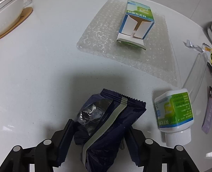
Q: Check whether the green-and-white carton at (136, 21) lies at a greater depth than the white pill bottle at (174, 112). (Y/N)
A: Y
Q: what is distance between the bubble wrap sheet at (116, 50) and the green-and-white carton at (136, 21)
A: 2.3 inches
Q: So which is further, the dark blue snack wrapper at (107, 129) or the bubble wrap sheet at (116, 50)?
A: the bubble wrap sheet
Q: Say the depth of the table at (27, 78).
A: 5.7 inches
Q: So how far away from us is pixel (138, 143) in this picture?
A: 2.8 inches
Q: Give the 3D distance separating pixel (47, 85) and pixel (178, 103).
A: 6.7 inches
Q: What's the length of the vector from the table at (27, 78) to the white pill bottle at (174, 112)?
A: 8.2 inches
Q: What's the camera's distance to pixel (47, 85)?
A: 5.6 inches
